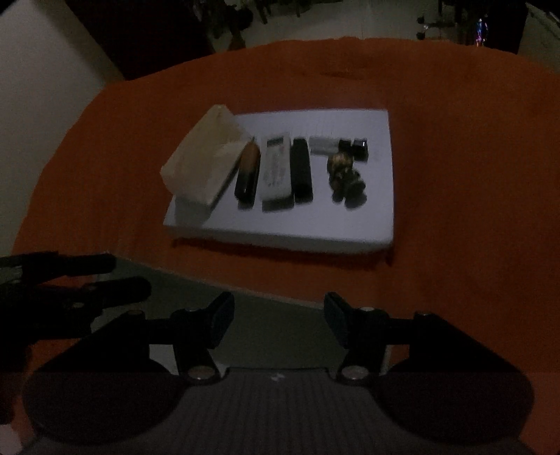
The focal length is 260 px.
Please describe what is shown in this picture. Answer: A white, tray-like object holding a beige item and several small dark and grey items rests on a reddish-brown surface, with dark gripper parts visible in the foreground.
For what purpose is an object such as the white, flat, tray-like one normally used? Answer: Holding or carrying items
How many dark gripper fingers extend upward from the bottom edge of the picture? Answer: Two
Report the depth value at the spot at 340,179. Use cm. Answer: About 33.1 cm
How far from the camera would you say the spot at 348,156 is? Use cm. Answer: About 34.2 cm
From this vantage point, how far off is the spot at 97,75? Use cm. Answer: About 96.3 cm
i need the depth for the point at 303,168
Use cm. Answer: About 35.3 cm
